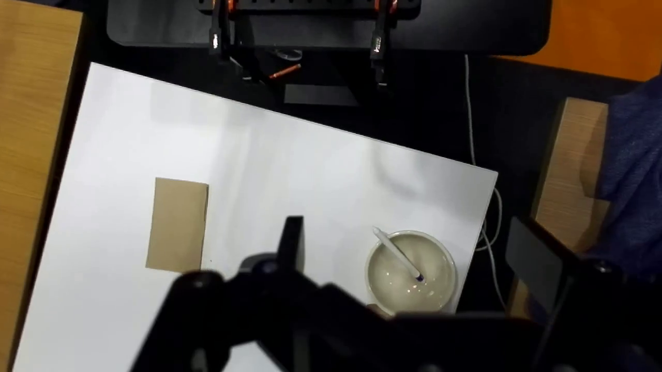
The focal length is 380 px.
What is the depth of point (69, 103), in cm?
72.0
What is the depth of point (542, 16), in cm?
44.8
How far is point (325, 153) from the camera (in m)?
0.63
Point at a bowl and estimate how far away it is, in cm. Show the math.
Location: (401, 295)
Endpoints: (365, 275), (455, 268)
Size in the image = sqrt((455 - 365)^2 + (275 - 268)^2) = 90 px
True size: about 13.6 cm
Depth = focal length * true size / size in the image = 380 * 13.6 / 90 = 57.4 cm
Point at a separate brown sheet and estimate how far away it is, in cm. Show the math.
Location: (180, 195)
Endpoints: (172, 270), (182, 181)
Size in the image = sqrt((182 - 172)^2 + (270 - 181)^2) = 90 px
True size: about 16.0 cm
Depth = focal length * true size / size in the image = 380 * 16.0 / 90 = 67.6 cm
